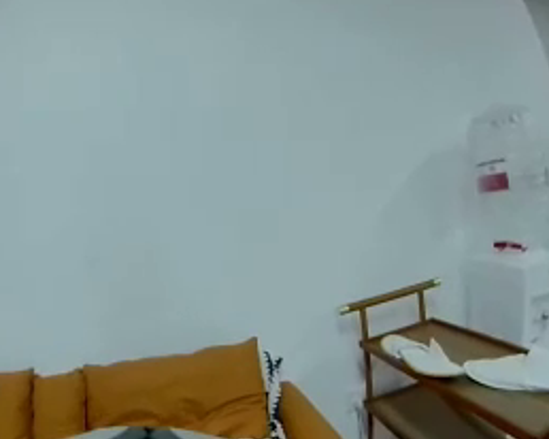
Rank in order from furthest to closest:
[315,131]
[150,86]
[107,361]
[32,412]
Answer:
[315,131] > [150,86] > [107,361] > [32,412]

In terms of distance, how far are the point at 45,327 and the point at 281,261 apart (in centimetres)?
78.3

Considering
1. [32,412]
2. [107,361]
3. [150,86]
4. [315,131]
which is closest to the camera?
[32,412]

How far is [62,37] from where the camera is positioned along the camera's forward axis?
34.35 inches

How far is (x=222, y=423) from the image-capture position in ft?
2.41

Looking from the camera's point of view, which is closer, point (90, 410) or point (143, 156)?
point (90, 410)

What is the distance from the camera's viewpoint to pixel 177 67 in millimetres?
987

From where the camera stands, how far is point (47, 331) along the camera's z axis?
2.532ft

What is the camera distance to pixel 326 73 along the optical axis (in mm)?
1147

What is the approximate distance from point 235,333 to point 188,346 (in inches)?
6.07

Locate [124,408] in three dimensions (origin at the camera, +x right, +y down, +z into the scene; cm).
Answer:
(-37.0, 50.2, 69.3)

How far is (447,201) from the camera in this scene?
1.26 metres

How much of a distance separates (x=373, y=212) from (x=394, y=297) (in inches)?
11.34

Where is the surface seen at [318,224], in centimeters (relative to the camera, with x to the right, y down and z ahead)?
(14.1, 1.6, 109.1)

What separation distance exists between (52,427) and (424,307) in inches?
48.36

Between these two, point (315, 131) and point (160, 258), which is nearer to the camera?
point (160, 258)

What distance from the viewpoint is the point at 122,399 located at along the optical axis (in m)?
0.70

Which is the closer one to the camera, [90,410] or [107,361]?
[90,410]

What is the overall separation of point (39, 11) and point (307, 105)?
987mm

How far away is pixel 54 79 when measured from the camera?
2.799 feet

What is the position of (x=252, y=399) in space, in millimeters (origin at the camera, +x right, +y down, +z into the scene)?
(-36, 477, 794)

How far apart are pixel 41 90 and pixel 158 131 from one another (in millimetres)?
419

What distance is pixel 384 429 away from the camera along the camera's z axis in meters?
1.11
